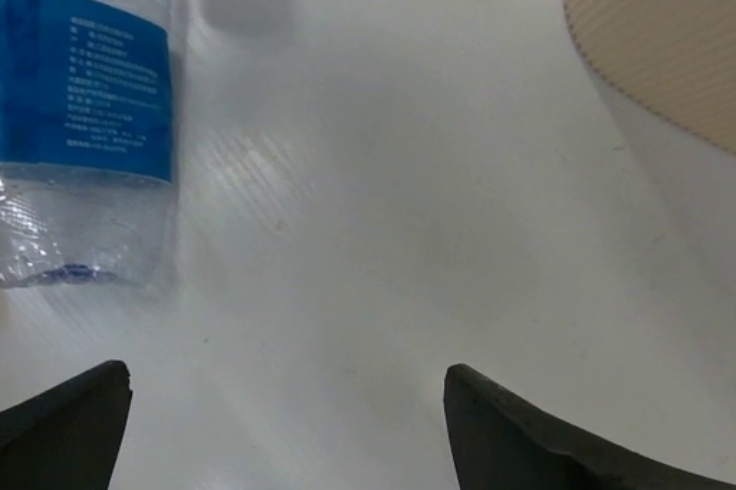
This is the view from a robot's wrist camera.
Would lining up on the beige bin at <661, 28> mean heading right? Reply YES or NO. -> YES.
Measured only along the gripper's pointing direction, how far away from the fingertips is the beige bin at <661, 28>? Reply in plain English. -> About 13.2 cm along the axis.
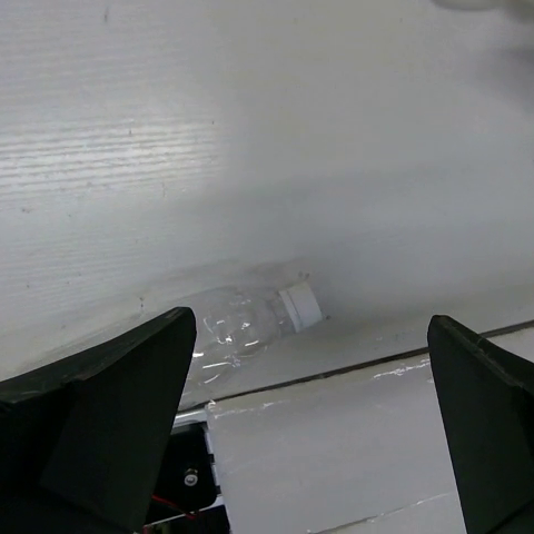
Would lining up on the white cap at <298, 297> mean heading right? Reply YES or NO. -> NO.
Measured only along the gripper's pointing direction, how far away from the fingertips is the white cap at <298, 297>? Reply in plain English. -> About 9.3 cm along the axis.
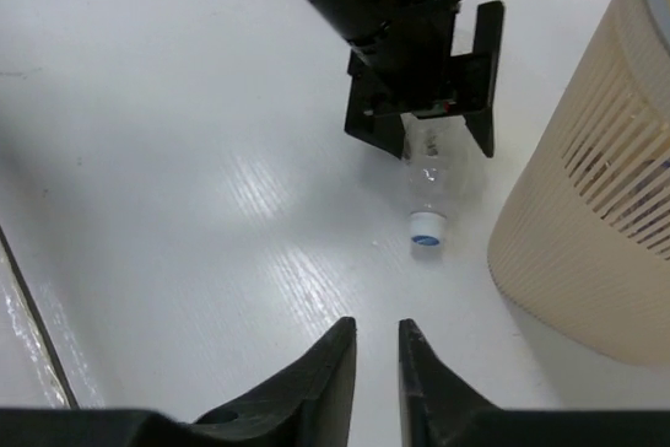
Would lining up on the white cap at <426, 225> mean heading right? Reply YES or NO. -> YES.
Measured only along the gripper's pointing direction, how far away from the fingertips is the white cap at <426, 225>? Reply in plain English. -> About 21.7 cm along the axis.
